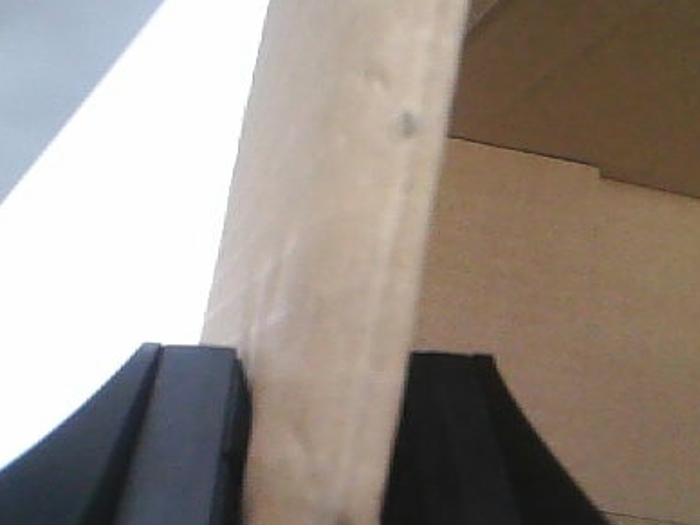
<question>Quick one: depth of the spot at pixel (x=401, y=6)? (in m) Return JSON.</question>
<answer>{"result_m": 0.091}</answer>
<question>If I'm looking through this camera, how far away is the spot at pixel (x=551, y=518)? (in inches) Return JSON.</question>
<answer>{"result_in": 3.3}</answer>
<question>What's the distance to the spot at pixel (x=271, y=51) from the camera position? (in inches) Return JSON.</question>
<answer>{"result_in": 8.4}</answer>
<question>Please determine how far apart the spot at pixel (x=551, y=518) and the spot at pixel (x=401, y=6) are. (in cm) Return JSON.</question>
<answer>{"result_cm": 5.2}</answer>
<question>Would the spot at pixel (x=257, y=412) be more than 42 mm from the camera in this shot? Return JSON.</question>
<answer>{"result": true}</answer>
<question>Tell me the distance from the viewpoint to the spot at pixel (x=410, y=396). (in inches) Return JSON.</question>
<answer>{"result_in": 3.8}</answer>
